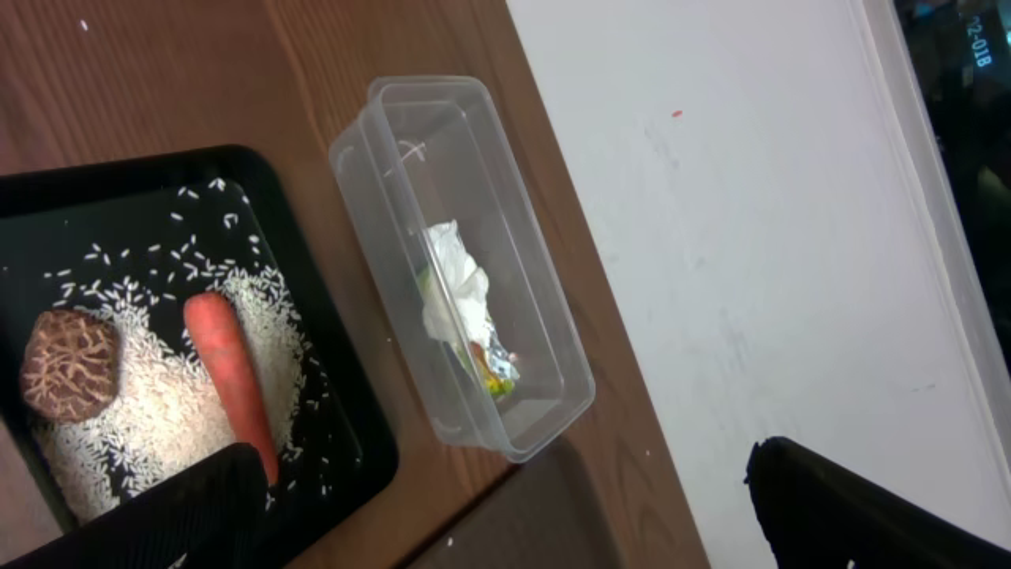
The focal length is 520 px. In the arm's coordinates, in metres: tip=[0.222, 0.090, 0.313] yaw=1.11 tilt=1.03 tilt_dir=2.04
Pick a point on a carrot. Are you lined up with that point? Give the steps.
Carrot: at (209, 315)
Spot straight below the gripper: (135, 444)
Error right in the image ≈ 0.021 m
Error up in the image ≈ 0.082 m
Image right, in the arm's axes = (cos(yaw), sin(yaw)) = (cos(1.11), sin(1.11)) = (0.445, 0.896)
Image up, in the arm's axes = (-sin(yaw), cos(yaw)) = (-0.896, 0.445)
Move = error right × image right + error up × image up = 0.021 × (0.445, 0.896) + 0.082 × (-0.896, 0.445) = (-0.064, 0.055) m
Target = tip + move = (0.222, 0.090) + (-0.064, 0.055) = (0.158, 0.145) m
Length of the move = √((-0.064)² + 0.055²) = 0.084 m
Lined up (within 0.02 m)? 0.084 ≥ 0.02, so no
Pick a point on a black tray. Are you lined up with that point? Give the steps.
Black tray: at (71, 207)
Spot straight below the gripper: (135, 444)
Error right in the image ≈ -0.060 m
Error up in the image ≈ 0.141 m
Image right, in the arm's axes = (cos(yaw), sin(yaw)) = (cos(1.11), sin(1.11)) = (0.445, 0.896)
Image up, in the arm's axes = (-sin(yaw), cos(yaw)) = (-0.896, 0.445)
Move = error right × image right + error up × image up = -0.060 × (0.445, 0.896) + 0.141 × (-0.896, 0.445) = (-0.153, 0.009) m
Target = tip + move = (0.222, 0.090) + (-0.153, 0.009) = (0.069, 0.099) m
Length of the move = √((-0.153)² + 0.009²) = 0.153 m
Lined up (within 0.02 m)? 0.153 ≥ 0.02, so no
